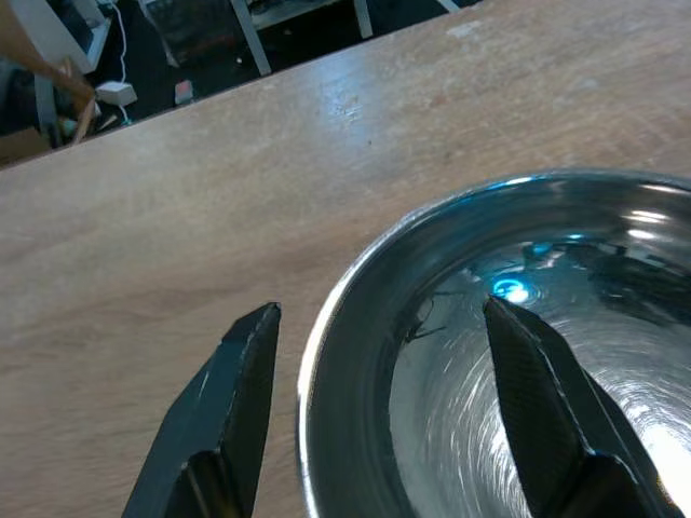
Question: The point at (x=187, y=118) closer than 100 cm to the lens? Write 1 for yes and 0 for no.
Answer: 1

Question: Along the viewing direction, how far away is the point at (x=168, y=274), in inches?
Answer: Roughly 11.3 in from the viewpoint.

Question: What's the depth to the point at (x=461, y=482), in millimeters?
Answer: It's about 147 mm away.

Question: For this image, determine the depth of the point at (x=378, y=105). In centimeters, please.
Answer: The depth is 34.0 cm.

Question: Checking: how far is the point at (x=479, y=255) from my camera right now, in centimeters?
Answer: 18.4 cm, roughly.

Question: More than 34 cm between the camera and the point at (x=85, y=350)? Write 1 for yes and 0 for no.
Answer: 0

